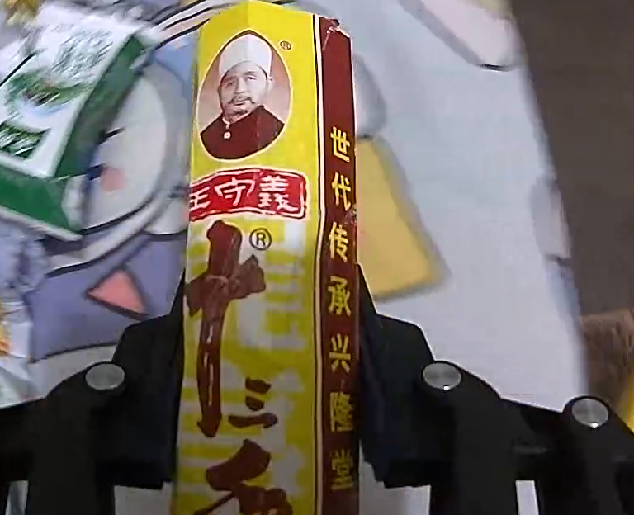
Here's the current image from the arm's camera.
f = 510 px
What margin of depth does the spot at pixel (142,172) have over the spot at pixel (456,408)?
The offset in depth of the spot at pixel (142,172) relative to the spot at pixel (456,408) is 167mm.
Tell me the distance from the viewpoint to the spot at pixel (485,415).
Measured from the camera, the spot at pixel (485,415) is 75mm away.
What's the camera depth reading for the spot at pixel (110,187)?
The distance from the camera to the spot at pixel (110,187) is 244mm.
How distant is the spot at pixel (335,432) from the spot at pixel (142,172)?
Going straight from the spot at pixel (142,172) to the spot at pixel (335,432) covers 194mm.
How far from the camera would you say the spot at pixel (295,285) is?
Looking through the camera, the spot at pixel (295,285) is about 89mm away.
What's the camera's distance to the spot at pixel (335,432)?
The spot at pixel (335,432) appears at a camera distance of 90mm.
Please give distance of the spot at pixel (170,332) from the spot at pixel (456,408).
The direct distance between the spot at pixel (170,332) and the spot at pixel (456,408) works out to 53mm.
